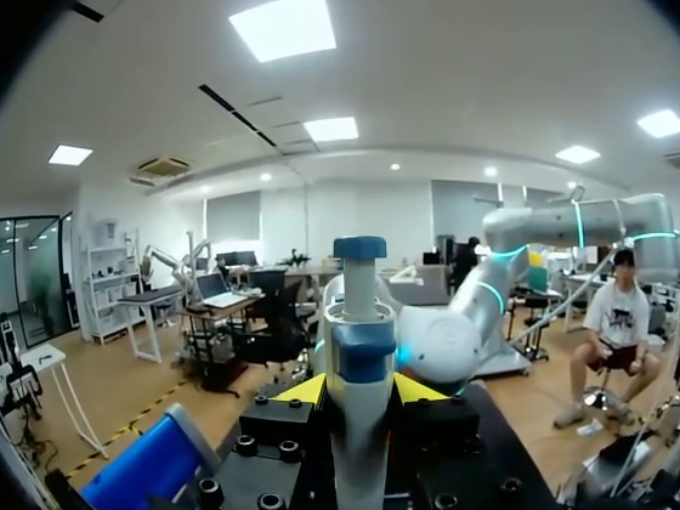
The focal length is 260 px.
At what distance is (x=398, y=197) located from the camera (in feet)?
16.872

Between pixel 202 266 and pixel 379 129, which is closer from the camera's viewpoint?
pixel 379 129

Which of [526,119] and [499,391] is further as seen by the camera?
[526,119]

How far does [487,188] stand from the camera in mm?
4945

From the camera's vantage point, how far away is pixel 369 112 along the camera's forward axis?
8.341 feet

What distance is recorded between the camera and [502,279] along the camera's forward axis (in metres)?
0.448

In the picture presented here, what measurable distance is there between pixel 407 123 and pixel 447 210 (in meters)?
2.811

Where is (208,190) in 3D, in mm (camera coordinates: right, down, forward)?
(-2850, -1452, 4951)

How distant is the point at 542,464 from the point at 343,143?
409.4cm

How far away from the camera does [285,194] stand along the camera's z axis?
541.9 cm

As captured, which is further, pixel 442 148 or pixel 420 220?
pixel 420 220

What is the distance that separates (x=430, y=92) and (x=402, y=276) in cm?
196.2

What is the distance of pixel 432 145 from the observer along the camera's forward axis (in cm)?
342.2

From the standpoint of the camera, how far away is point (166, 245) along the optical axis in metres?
4.739

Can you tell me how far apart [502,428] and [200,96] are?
112.35 inches

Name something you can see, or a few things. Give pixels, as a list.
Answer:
- pipette (360, 377)

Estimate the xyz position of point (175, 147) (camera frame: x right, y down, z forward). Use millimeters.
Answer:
(-2184, -1469, 2695)

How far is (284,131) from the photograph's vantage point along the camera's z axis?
2.953 meters
